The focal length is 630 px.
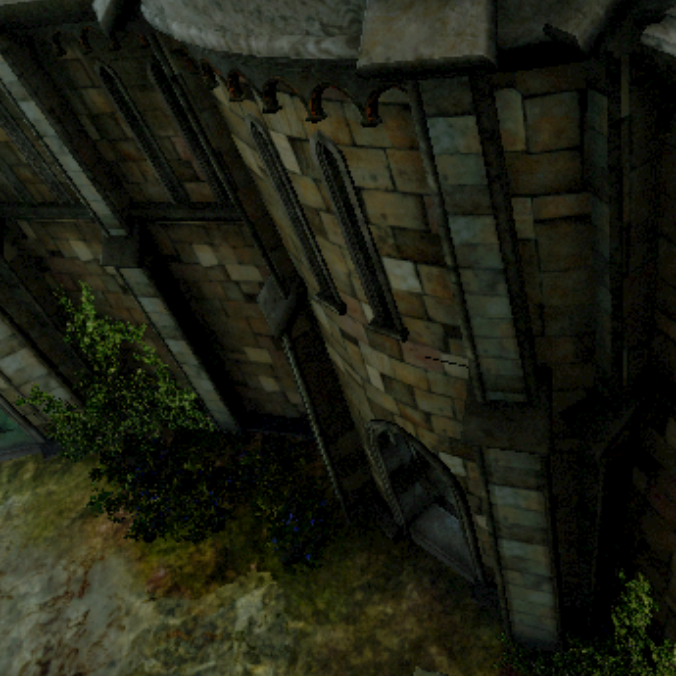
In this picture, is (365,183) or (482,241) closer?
(482,241)

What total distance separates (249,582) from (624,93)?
11.4 m

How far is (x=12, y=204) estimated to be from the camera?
13346 millimetres

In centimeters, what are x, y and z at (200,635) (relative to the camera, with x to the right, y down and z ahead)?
(-242, 548, 1232)

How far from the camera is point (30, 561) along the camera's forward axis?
14.9m

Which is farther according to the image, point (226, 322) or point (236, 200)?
point (226, 322)

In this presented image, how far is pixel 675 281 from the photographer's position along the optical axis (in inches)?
200

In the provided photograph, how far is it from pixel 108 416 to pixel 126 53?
10212 millimetres

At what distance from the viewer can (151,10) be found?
20.1ft

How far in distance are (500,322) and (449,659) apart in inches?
291

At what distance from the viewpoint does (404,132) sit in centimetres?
509

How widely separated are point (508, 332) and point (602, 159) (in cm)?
197

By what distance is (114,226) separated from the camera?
12.0 metres

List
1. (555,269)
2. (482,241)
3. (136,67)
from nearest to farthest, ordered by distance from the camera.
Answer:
(482,241)
(555,269)
(136,67)

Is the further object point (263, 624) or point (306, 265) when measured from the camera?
point (263, 624)

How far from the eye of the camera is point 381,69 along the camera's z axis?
3960 mm

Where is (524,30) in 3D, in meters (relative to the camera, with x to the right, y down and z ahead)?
(1.20, -1.97, 3.81)

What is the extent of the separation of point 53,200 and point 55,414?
533 centimetres

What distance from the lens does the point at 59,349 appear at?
1582 centimetres

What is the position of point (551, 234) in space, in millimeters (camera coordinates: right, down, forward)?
(1888, -919, 5260)

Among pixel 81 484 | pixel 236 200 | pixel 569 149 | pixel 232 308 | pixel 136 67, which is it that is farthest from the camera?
pixel 81 484

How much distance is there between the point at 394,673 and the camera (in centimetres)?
1087

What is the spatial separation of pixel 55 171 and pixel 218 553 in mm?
7936
